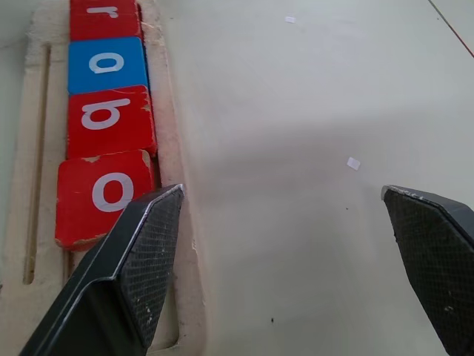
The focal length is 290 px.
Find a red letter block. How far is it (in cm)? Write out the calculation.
Location: (111, 122)
Opposite edges: (68, 123), (153, 120)
Apparent size = √((153 − 68)² + (123 − 120)²) = 85 px
Actual size ≈ 3.0 cm
Depth = focal length × actual size ÷ apparent size = 290 × 3.0 ÷ 85 = 10.2 cm
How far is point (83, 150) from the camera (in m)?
0.101
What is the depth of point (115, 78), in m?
0.117
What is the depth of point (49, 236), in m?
0.092
